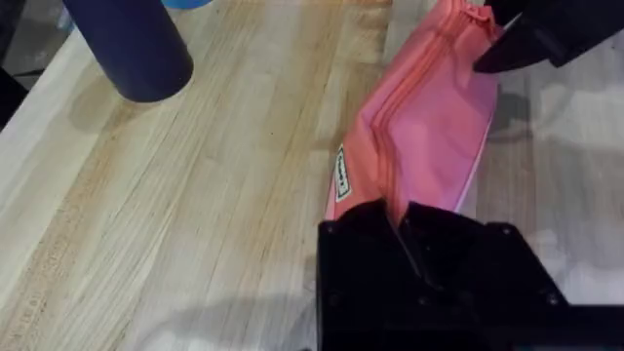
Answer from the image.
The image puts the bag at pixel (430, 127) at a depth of two hundred thirty-five millimetres.
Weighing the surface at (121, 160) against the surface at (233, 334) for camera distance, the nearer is the surface at (233, 334).
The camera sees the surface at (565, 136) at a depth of three hundred two millimetres.
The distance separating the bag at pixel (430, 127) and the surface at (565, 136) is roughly one hundred fifty-three millimetres.
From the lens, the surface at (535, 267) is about one hundred fifteen millimetres away.
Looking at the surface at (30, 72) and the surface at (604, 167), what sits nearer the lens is the surface at (604, 167).
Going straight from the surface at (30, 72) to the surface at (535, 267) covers one thousand seven hundred six millimetres.
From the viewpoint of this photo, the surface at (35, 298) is two hundred fifty-one millimetres away.
